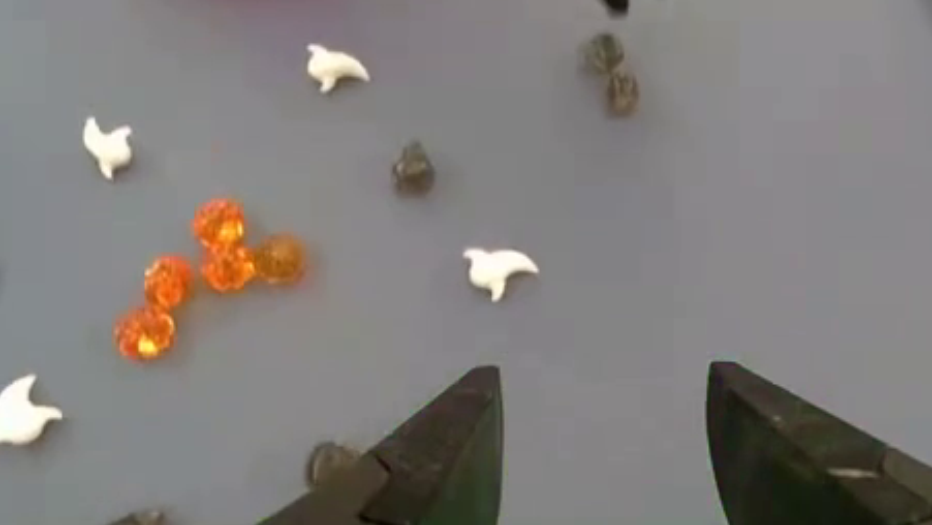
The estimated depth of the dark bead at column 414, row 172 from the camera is 33 cm.
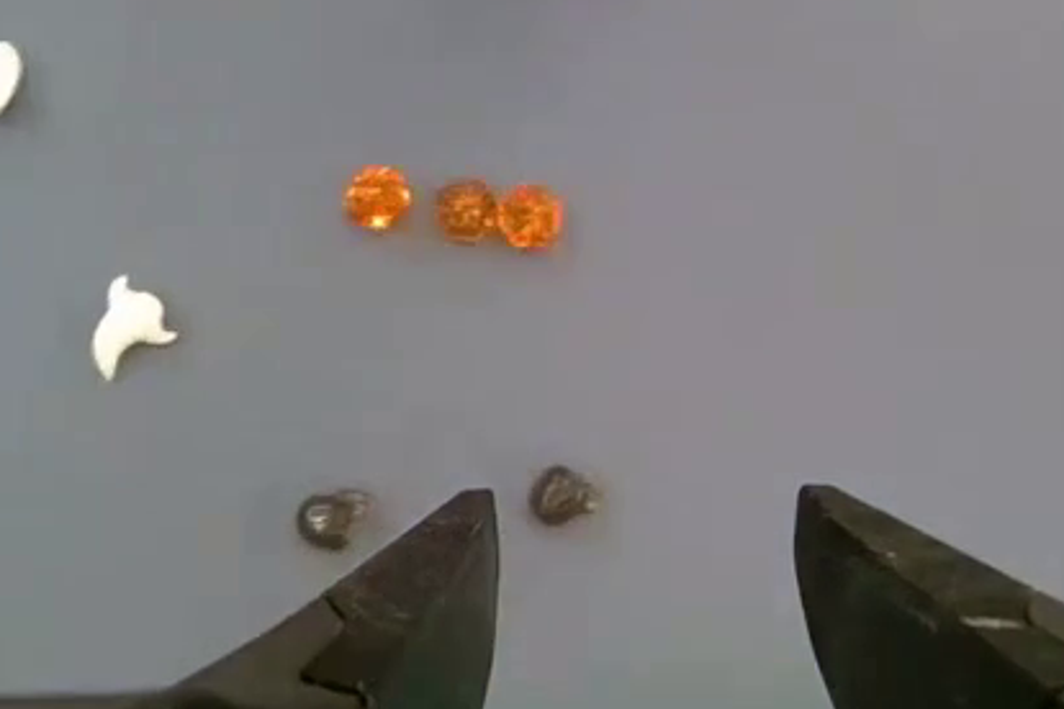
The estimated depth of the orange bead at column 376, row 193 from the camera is 30 cm.
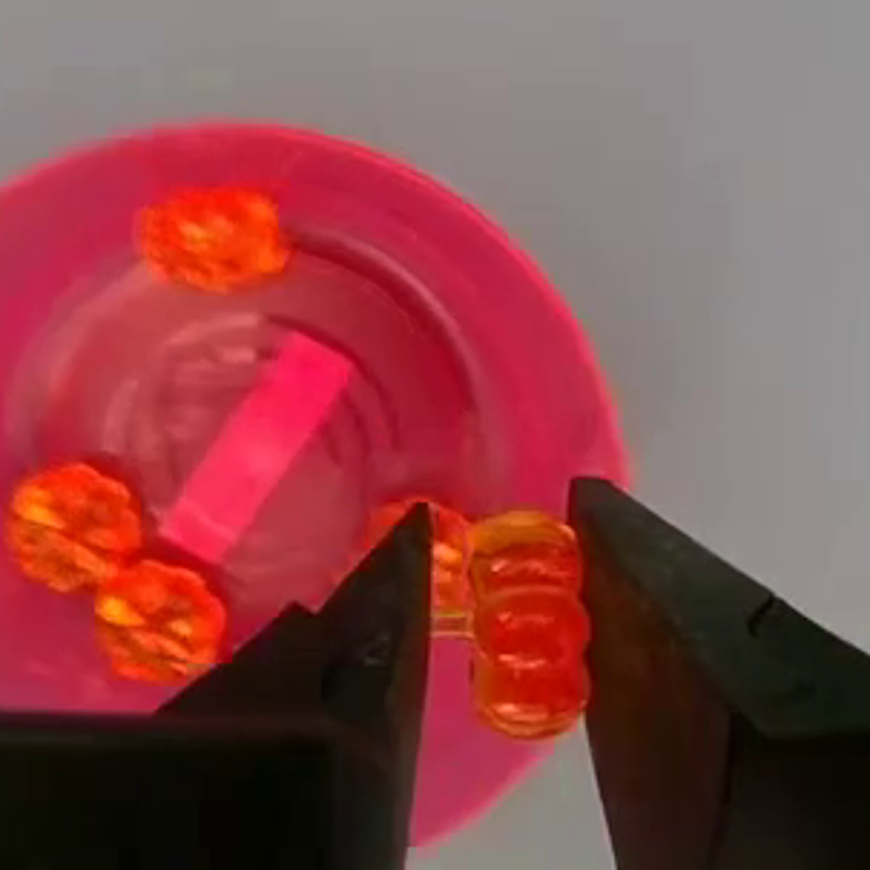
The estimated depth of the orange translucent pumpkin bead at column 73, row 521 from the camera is 17 cm.
